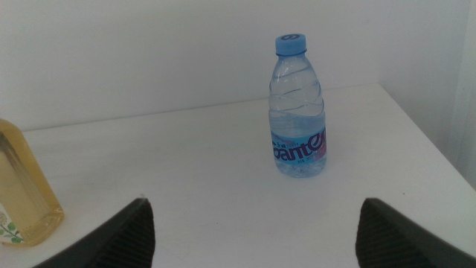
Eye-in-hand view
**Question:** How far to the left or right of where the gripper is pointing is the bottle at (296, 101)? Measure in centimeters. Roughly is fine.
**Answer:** right 6cm

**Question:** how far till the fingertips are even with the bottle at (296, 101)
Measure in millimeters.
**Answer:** 256mm

